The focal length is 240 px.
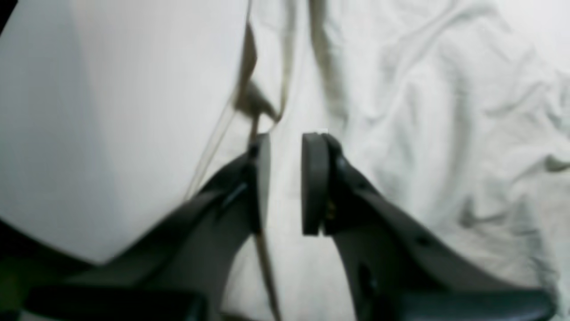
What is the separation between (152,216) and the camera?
185 millimetres

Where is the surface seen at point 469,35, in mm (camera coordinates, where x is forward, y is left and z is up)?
(222, -167, 118)

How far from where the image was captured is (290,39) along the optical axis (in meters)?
0.199

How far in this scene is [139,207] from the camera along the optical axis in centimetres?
18.3

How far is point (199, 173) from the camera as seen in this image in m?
0.189

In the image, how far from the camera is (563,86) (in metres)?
0.238

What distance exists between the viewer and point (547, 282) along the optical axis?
0.756ft

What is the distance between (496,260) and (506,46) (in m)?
0.203

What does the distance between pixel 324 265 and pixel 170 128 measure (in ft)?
0.547

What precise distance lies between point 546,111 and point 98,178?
0.406 metres

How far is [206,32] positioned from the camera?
18.9cm

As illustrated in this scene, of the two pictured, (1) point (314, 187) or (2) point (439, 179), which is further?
(2) point (439, 179)

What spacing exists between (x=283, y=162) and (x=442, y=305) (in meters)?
0.164

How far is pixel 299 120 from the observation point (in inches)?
7.88

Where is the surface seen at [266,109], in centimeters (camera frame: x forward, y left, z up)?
(19.6, 1.9, 4.3)

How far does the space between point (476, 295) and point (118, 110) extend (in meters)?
0.222

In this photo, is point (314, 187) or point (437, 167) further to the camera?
point (437, 167)

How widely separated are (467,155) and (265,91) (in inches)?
7.56

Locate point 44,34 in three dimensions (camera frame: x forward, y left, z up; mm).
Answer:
(173, 180, 94)

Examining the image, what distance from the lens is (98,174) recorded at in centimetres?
17.9
